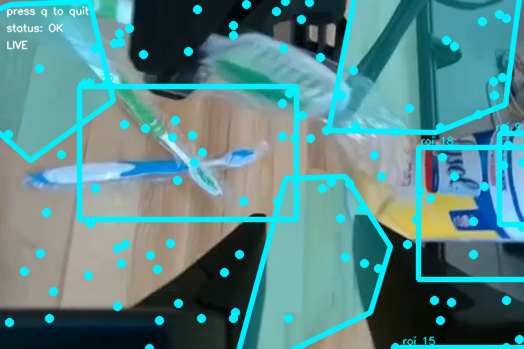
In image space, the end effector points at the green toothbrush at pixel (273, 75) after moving up.
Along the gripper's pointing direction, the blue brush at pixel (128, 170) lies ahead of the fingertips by 182 millimetres.
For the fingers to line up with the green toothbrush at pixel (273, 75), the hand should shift 10 millimetres to the left.
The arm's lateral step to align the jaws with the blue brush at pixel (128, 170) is 121 millimetres to the left.
